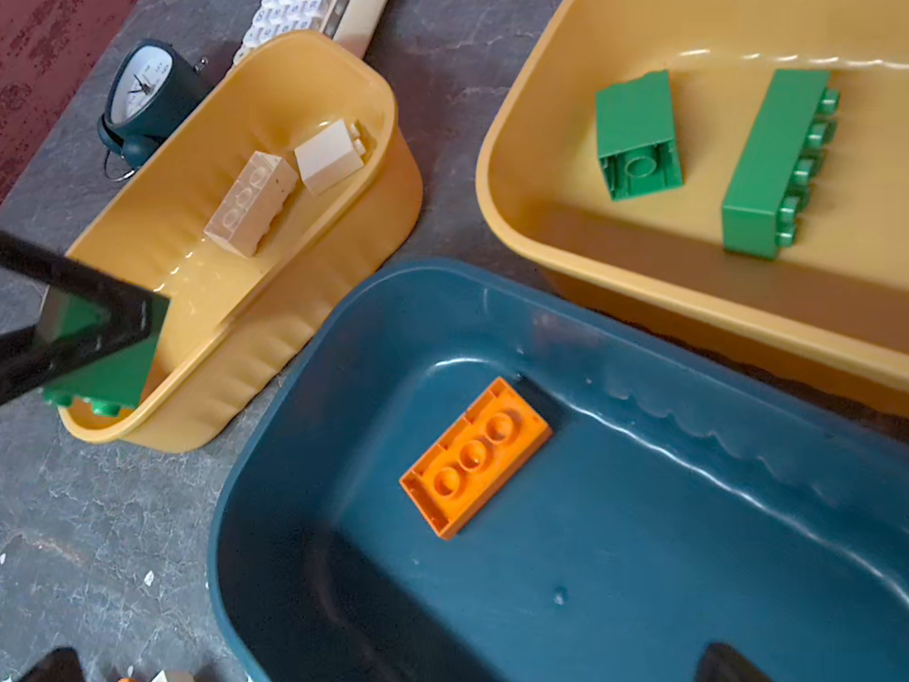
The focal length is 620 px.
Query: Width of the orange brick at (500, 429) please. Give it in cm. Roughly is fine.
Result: Probably around 3 centimetres.
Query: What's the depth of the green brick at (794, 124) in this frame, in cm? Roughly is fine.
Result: The camera is 24 centimetres from the green brick at (794, 124).
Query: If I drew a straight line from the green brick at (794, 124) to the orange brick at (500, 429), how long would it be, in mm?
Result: 160 millimetres
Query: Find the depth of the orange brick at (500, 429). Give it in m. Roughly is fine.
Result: Roughly 0.27 metres from the viewpoint.
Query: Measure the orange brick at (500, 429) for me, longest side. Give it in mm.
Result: 65 millimetres or so.
